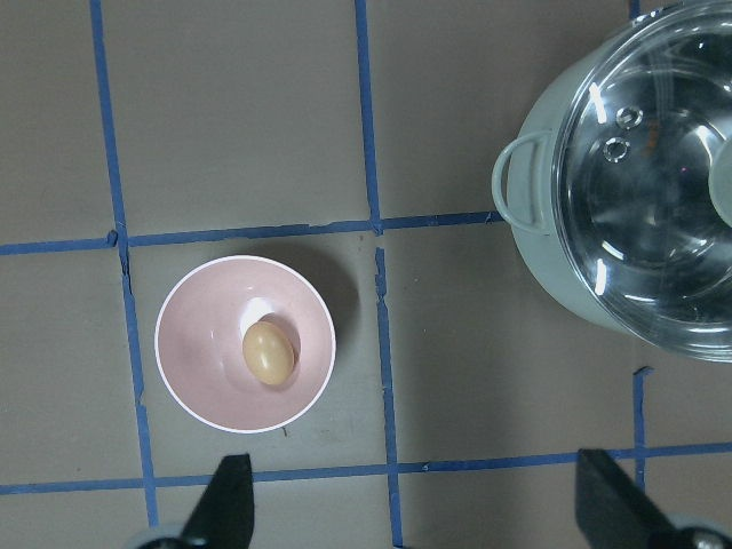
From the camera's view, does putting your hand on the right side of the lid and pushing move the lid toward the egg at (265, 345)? Yes
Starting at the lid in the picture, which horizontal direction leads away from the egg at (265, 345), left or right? Right
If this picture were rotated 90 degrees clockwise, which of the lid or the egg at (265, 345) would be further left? The egg
